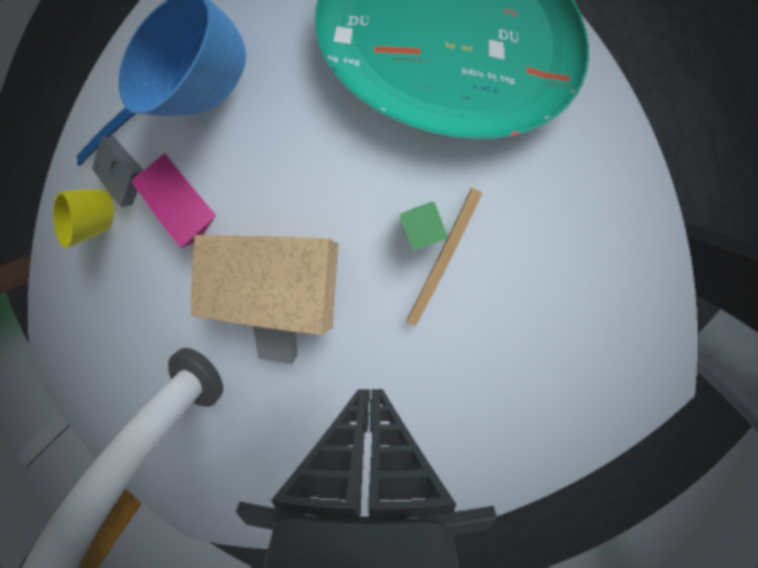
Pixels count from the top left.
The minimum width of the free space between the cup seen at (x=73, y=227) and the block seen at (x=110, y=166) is 1.8 cm.
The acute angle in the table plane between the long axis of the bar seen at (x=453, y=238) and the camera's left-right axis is 67 deg.
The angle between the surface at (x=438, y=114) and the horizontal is 26 deg.
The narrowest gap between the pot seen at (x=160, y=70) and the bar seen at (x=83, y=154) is 5.2 cm.
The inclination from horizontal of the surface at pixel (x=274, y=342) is 0 deg.
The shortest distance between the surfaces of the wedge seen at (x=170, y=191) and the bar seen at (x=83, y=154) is 8.0 cm.
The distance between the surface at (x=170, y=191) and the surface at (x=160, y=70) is 14.3 cm.
